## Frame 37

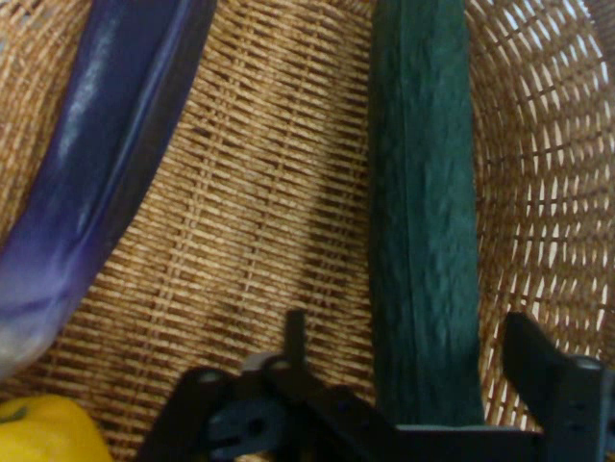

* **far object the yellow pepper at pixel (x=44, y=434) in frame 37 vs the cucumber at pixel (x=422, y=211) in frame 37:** The cucumber.
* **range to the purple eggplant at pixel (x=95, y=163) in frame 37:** 0.202 m.
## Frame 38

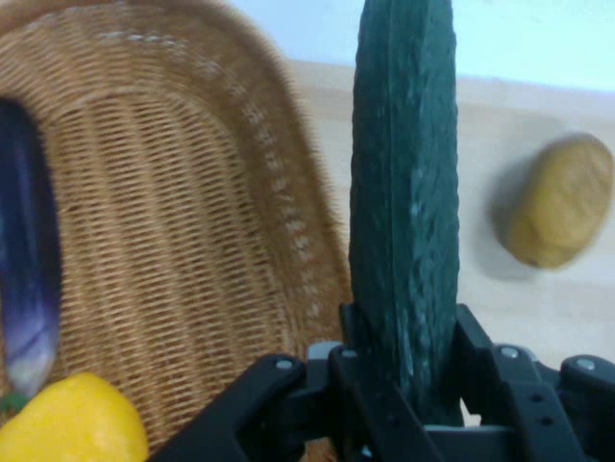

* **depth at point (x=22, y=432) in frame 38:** 0.303 m.
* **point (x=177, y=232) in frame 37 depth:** 0.237 m.
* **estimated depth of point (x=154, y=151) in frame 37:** 0.221 m.
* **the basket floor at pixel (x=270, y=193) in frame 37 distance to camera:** 0.239 m.
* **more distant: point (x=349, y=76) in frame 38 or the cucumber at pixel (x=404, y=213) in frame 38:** Point (x=349, y=76) in frame 38.
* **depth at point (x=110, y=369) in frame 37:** 0.225 m.
